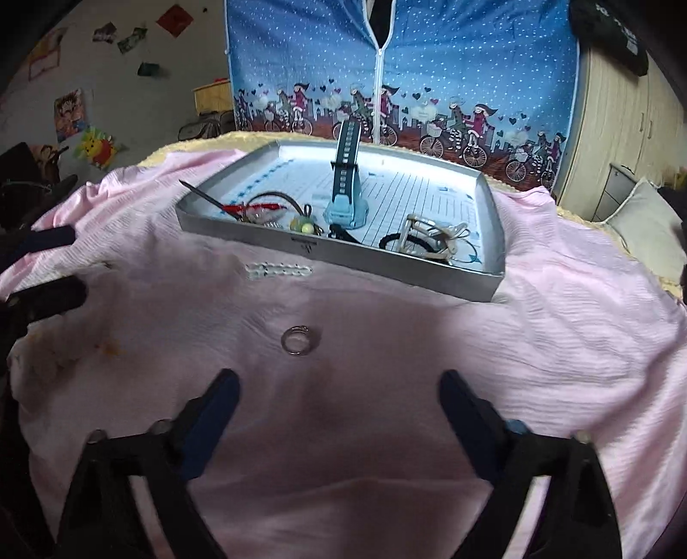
the spot at [193, 317] distance from viewpoint:
167 millimetres
the spot at [358, 184] distance from viewpoint:
249 millimetres
the spot at [560, 315] distance from viewpoint:
178 millimetres
the spot at [365, 308] distance from viewpoint:
186 millimetres
the spot at [217, 111] distance from viewpoint:
1119 millimetres
the spot at [504, 299] distance from viewpoint:
192 millimetres
point-to-point distance the spot at [193, 317]–the spot at [358, 184]:
196 millimetres
